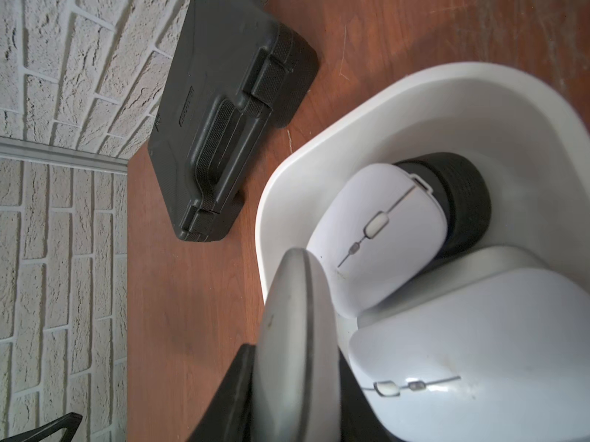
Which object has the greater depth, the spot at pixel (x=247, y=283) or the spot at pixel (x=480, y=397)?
The spot at pixel (x=247, y=283)
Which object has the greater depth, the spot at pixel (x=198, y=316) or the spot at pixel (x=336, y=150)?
The spot at pixel (x=198, y=316)
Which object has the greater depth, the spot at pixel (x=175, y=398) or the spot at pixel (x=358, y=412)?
The spot at pixel (x=175, y=398)
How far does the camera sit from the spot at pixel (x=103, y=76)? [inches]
Approx. 16.6 inches
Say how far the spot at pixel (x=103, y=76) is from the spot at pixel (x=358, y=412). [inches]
Approx. 22.7 inches
